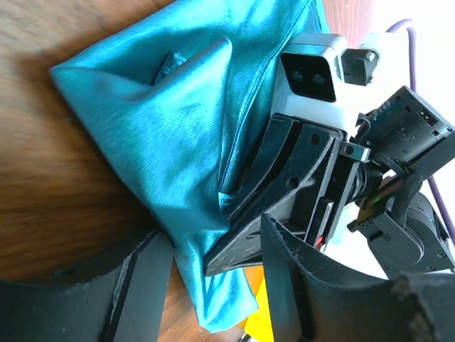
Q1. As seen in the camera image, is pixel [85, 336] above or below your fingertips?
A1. below

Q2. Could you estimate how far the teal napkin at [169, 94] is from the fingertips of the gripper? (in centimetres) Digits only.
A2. 7.7

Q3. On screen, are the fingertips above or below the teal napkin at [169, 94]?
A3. below

